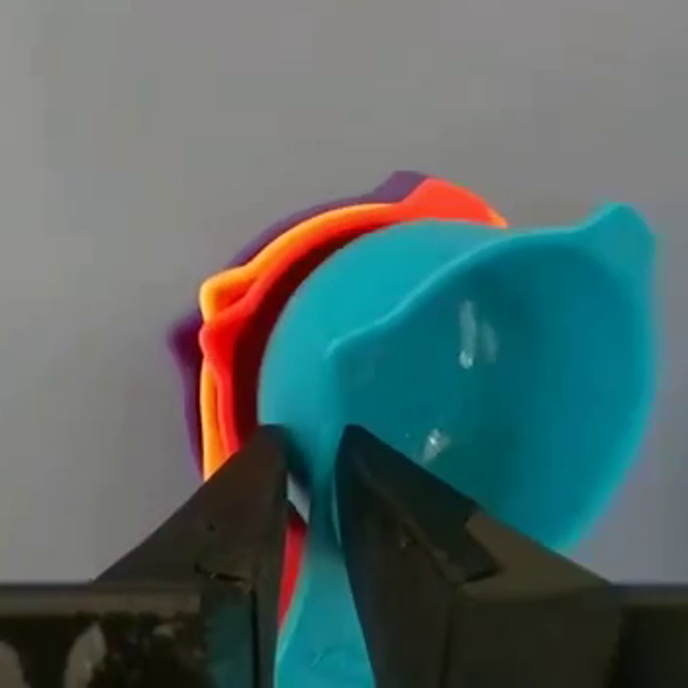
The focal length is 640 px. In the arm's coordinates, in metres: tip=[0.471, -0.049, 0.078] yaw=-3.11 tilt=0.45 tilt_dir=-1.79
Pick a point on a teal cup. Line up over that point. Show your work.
Teal cup: pixel (485, 375)
Where the gripper would land: (313, 452)
Error right in the image ≈ 0.037 m
Error up in the image ≈ 0.014 m
Image right, in the arm's axes = (cos(yaw), sin(yaw)) = (cos(-3.11), sin(-3.11)) = (-1.000, -0.032)
Image up, in the arm's axes = (-sin(yaw), cos(yaw)) = (0.032, -1.000)
Move = error right × image right + error up × image up = 0.037 × (-1.000, -0.032) + 0.014 × (0.032, -1.000) = (-0.037, -0.015) m
New position = tip + move = (0.471, -0.049) + (-0.037, -0.015) = (0.434, -0.064) m
Length of the move = √((-0.037)² + (-0.015)²) = 0.040 m
Already lined up (within 0.02 m)? 0.040 ≥ 0.02, so no
